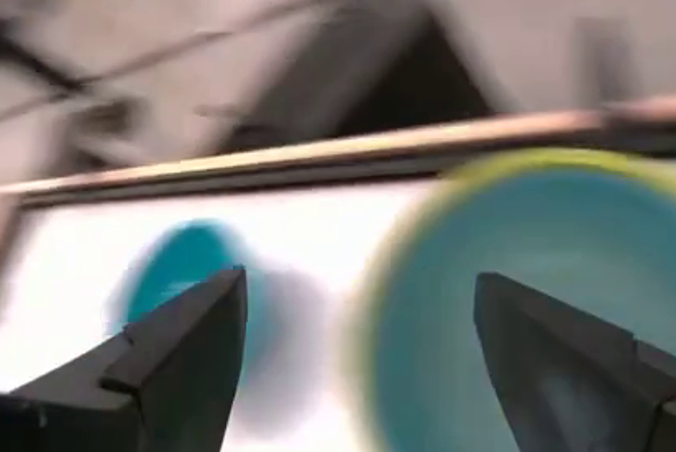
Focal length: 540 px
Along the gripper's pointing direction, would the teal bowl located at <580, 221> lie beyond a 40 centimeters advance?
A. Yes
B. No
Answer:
B.
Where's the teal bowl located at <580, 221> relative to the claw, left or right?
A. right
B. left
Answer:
A.
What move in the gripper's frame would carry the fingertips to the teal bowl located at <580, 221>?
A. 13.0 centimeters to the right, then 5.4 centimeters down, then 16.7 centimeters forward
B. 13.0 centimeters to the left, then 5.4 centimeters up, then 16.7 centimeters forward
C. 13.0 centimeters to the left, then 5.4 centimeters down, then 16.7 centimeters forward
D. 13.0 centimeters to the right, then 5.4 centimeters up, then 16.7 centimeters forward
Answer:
A.
